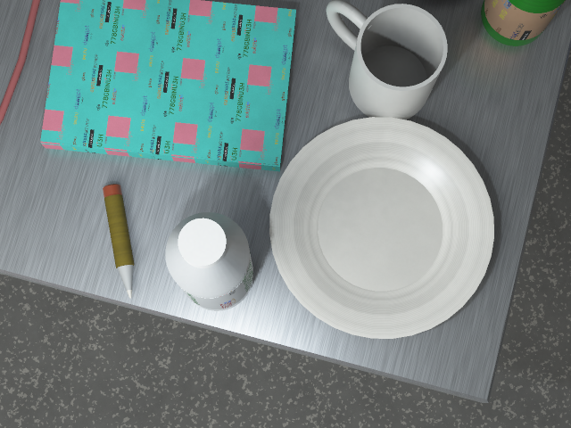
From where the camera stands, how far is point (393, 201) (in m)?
0.861

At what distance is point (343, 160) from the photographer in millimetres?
860

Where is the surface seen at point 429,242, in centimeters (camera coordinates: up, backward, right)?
(-2.3, -85.5, 11.2)

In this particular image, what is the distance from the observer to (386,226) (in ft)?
2.813

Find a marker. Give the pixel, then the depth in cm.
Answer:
[119,234], 84.4 cm

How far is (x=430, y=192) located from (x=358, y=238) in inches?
2.68

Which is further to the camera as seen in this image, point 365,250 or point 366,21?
point 365,250

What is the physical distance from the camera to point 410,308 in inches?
33.01

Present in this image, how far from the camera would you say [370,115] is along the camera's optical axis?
2.854 ft

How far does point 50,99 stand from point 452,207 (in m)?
0.326

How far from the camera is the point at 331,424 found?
155.9 centimetres

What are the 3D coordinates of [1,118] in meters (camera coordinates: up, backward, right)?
(0.076, -0.869, -0.225)

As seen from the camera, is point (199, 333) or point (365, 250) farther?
point (199, 333)

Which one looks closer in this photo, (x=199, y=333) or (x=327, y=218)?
(x=327, y=218)

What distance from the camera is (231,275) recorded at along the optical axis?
0.719m

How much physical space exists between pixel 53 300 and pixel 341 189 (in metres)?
0.830

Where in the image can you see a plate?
[382, 227]

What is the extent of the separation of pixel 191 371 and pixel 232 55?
79.3cm

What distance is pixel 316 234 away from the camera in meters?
0.855
